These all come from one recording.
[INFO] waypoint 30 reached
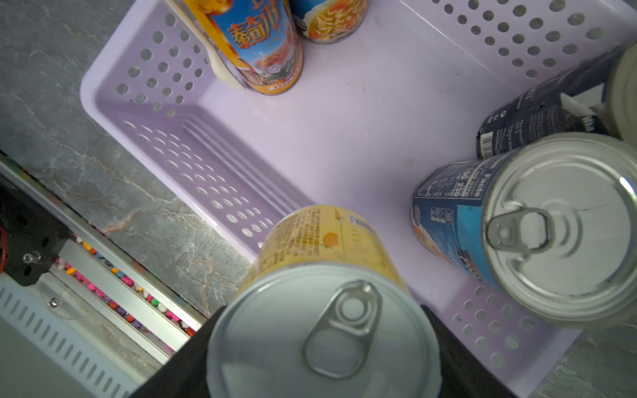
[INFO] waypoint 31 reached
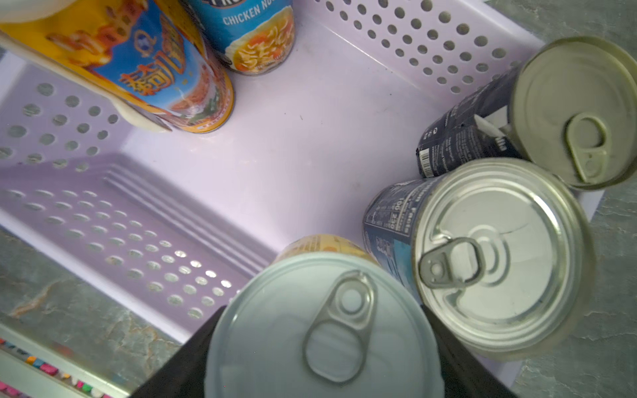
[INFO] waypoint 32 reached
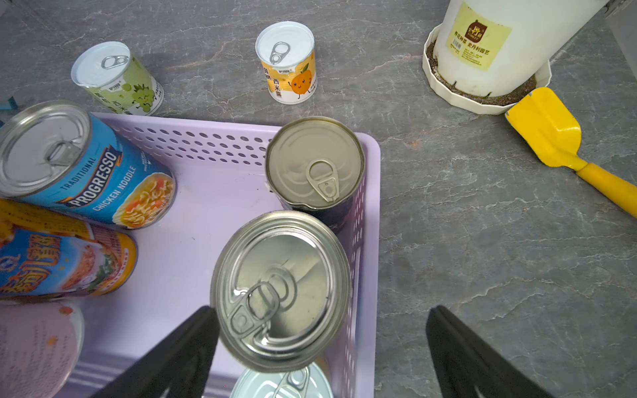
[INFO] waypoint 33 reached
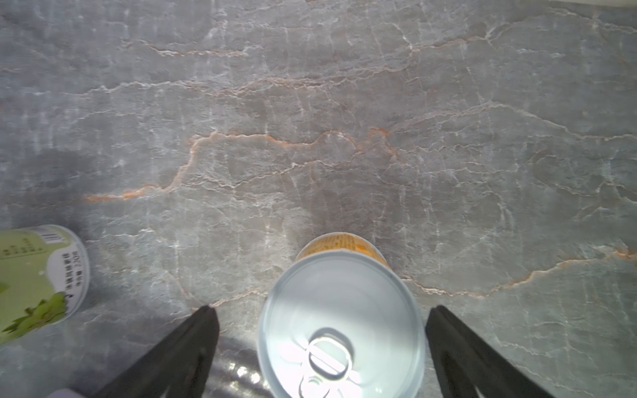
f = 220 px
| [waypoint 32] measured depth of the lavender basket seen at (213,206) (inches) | 11 |
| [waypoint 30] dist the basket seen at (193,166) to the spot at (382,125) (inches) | 7 |
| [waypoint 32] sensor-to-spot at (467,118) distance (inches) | 12 |
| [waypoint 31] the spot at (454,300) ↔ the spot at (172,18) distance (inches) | 8 |
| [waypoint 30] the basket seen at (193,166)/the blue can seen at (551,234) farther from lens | basket |
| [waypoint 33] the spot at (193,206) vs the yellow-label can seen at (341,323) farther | spot at (193,206) |
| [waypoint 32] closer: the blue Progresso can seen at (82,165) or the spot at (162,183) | blue Progresso can seen at (82,165) |
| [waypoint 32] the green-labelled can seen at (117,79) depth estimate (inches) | 11 |
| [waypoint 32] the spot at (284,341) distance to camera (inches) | 5 |
